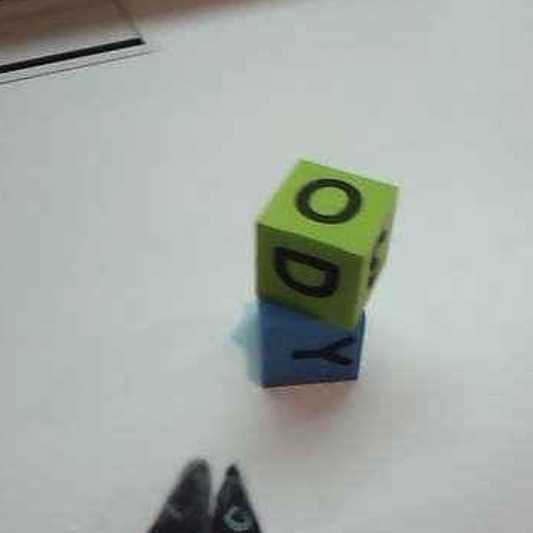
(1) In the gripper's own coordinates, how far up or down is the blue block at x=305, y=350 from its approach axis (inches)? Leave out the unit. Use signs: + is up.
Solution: -5.5
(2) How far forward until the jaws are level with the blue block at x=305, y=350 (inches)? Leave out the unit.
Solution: 7.7
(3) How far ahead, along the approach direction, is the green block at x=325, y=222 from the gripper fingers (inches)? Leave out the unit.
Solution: 7.7
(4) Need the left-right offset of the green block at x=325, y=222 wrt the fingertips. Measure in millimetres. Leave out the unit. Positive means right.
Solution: +26
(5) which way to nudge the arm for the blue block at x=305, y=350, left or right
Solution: right
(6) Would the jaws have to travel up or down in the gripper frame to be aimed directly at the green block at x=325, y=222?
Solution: down
